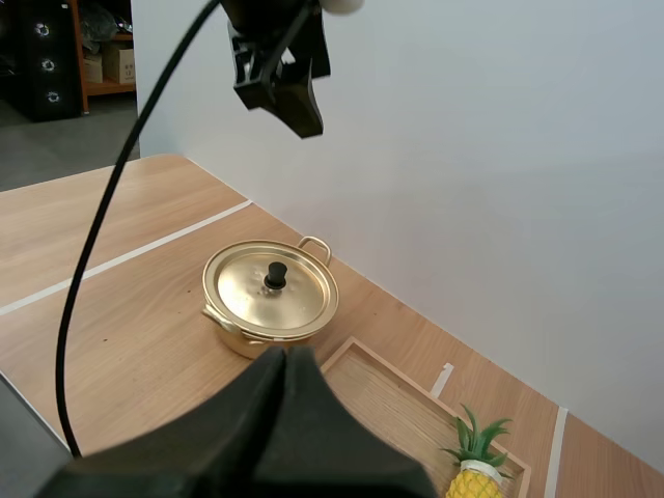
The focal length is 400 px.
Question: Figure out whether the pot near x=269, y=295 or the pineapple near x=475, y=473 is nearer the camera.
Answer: The pineapple.

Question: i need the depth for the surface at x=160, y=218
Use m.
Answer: 0.654 meters.

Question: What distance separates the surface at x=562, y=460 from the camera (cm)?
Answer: 50.4 centimeters.

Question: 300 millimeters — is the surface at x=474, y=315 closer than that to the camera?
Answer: No.

